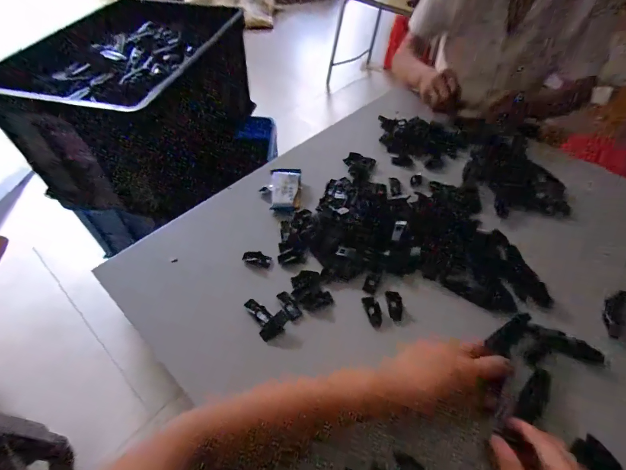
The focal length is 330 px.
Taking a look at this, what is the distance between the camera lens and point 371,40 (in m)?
1.76

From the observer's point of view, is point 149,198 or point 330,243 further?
point 149,198

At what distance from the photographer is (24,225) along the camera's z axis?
1068 mm

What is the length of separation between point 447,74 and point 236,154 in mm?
628

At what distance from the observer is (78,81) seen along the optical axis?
0.71 metres

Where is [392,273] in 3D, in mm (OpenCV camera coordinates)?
(108, 52, 446)

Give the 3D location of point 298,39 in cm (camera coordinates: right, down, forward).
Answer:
(-11.4, -148.6, 250.6)

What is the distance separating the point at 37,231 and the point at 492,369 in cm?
134.9

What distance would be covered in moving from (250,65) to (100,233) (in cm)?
220.5

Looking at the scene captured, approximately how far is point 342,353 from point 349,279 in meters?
0.10

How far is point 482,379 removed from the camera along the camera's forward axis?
1.080ft

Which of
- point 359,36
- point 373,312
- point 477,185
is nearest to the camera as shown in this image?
point 373,312

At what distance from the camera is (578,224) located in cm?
47.8

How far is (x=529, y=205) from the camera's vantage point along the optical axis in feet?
1.73

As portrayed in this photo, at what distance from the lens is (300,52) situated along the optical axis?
259.6 centimetres

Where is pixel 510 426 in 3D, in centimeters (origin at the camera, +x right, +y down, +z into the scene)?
(18.4, 17.8, 30.6)

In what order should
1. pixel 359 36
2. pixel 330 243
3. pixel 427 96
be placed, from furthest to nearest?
pixel 359 36 → pixel 427 96 → pixel 330 243

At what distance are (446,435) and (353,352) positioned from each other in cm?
12.6

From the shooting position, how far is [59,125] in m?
0.63

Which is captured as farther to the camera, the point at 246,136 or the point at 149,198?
the point at 246,136

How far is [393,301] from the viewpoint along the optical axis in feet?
1.40

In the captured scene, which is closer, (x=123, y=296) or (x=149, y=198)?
(x=123, y=296)

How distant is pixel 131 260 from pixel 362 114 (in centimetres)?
51.6
